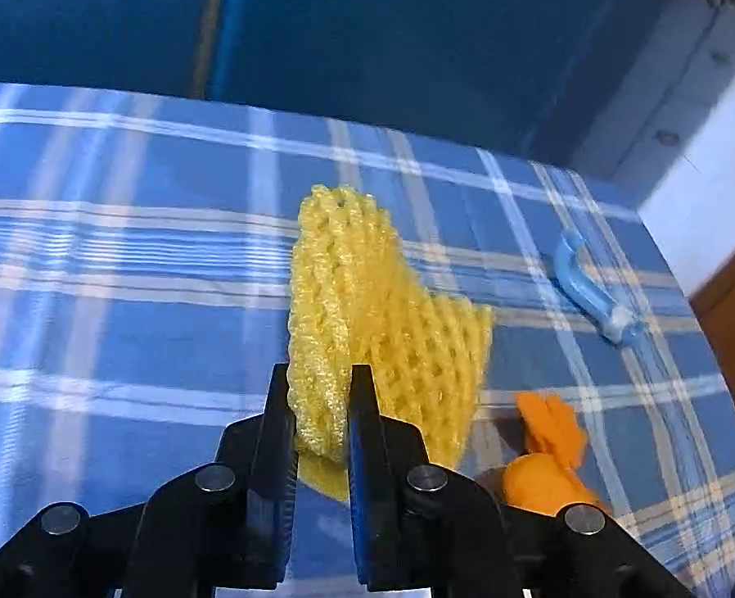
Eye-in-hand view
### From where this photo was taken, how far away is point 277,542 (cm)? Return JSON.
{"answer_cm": 7.0}

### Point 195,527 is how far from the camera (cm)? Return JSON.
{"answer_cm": 6.6}

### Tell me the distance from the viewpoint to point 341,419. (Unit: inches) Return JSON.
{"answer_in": 4.1}

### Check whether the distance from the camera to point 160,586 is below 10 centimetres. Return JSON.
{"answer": true}

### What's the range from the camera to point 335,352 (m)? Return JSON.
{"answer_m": 0.109}

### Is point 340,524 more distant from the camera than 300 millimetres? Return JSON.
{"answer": false}

